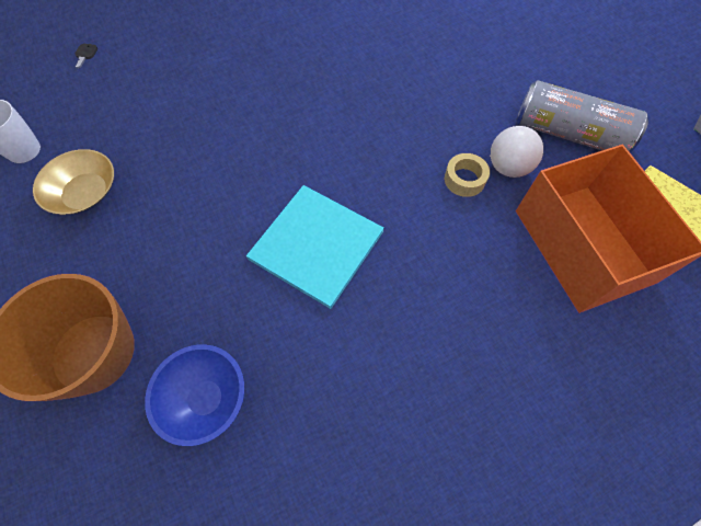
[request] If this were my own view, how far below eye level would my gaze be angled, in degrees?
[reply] 65 degrees
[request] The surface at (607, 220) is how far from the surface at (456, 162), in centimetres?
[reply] 18.0 cm
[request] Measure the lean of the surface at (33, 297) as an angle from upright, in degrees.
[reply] 9 degrees
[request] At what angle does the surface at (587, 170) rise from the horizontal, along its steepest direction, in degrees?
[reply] 90 degrees
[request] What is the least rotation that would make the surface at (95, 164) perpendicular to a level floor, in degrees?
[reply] 43 degrees
